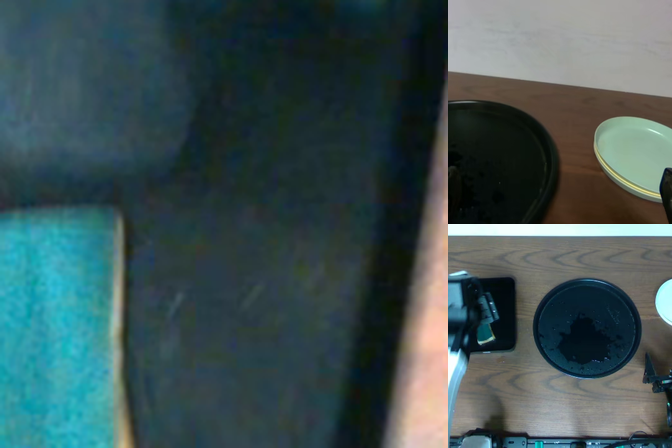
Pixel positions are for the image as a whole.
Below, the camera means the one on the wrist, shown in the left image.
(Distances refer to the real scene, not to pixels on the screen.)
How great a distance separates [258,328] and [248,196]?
50 mm

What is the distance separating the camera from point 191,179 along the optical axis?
0.327 m

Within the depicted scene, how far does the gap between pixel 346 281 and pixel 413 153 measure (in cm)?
5.8

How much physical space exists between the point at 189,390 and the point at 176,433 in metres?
0.016

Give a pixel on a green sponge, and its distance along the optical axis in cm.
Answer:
(39, 351), 27.7 cm

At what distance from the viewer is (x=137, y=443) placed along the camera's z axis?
0.303 metres

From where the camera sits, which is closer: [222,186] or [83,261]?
[83,261]

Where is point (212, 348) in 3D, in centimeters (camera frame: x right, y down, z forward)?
(-0.5, 4.6, 31.4)

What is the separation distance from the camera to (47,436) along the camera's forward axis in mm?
271

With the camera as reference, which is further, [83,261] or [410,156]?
[410,156]

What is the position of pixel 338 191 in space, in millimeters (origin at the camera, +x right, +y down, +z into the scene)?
(43, -13, 334)

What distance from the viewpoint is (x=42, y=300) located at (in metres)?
0.282

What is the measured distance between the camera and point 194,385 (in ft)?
1.017

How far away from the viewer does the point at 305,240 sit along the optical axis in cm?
32.8

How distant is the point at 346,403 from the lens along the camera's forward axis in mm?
316

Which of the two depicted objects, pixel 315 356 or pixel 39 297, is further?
pixel 315 356

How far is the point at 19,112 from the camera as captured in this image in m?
0.322

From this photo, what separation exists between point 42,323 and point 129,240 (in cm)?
5.3
